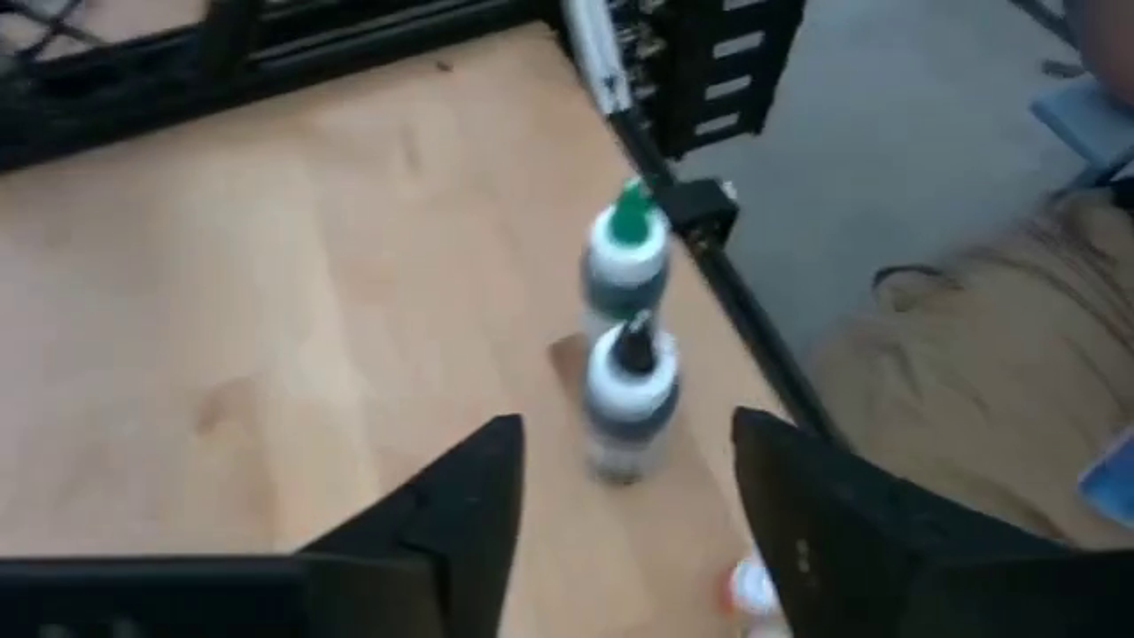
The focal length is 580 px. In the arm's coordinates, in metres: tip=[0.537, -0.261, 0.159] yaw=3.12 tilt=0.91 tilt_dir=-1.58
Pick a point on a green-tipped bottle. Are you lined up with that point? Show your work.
Green-tipped bottle: pixel (628, 241)
Where the gripper would land if lowered straight down: (603, 566)
Offset right in the image ≈ 0.008 m
Offset up in the image ≈ 0.083 m
Image right, in the arm's axes = (cos(yaw), sin(yaw)) = (cos(3.12), sin(3.12)) = (-1.000, 0.022)
Image up, in the arm's axes = (-sin(yaw), cos(yaw)) = (-0.022, -1.000)
Move = offset right * image right + offset up * image up = 0.008 * (-1.000, 0.022) + 0.083 * (-0.022, -1.000) = (-0.010, -0.083) m
Goal = tip + move = (0.537, -0.261) + (-0.010, -0.083) = (0.527, -0.344) m
Distance to move = sqrt((-0.010)^2 + (-0.083)^2) = 0.084 m
Lined up (within 0.02 m)? 0.084 >= 0.02, so no
